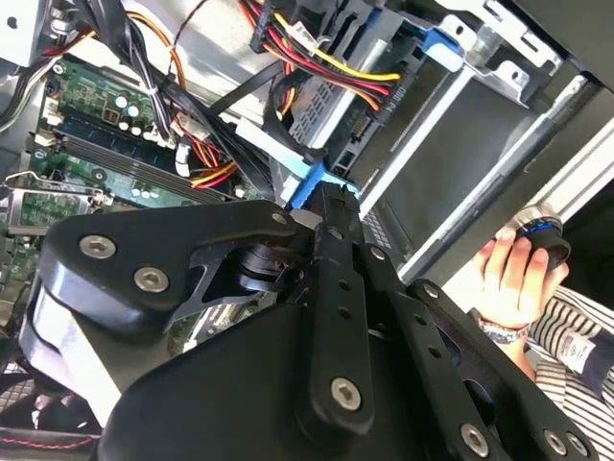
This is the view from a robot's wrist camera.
> How much distance separates the camera from pixel <105, 152> in mm? Just the number.
273
> I need to know if pixel <535, 339> is closer than 330 mm to the camera. (yes/no)
No
> What depth would a depth sensor at the camera report for pixel <334, 170> in mm? Just the number.
189
> Does pixel <308, 113> appear closer to the camera than pixel <422, 386> in this picture? (yes/no)
No
> Who is nearer to the camera, pixel <463, 263> or pixel <335, 261>?
pixel <335, 261>
